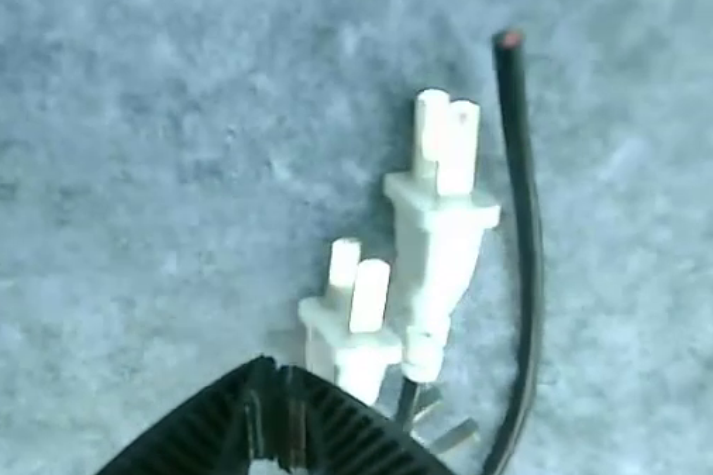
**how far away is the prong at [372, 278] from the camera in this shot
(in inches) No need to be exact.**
The prong at [372, 278] sits about 5 in away.

